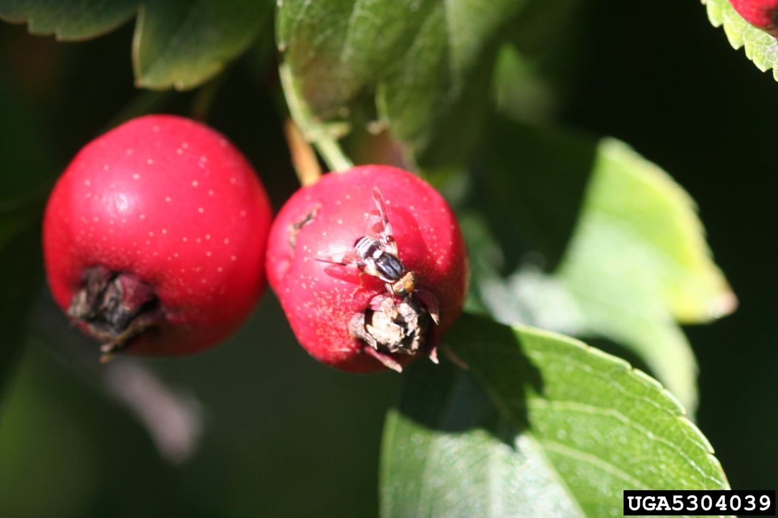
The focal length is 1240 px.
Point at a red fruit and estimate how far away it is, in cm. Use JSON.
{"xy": [158, 236], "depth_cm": 7.8}
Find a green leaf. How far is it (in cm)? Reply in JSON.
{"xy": [535, 432], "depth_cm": 8.7}
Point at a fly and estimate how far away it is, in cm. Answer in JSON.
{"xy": [386, 260], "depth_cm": 7.2}
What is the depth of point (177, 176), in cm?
7.9
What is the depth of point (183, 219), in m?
0.078
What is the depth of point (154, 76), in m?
0.084
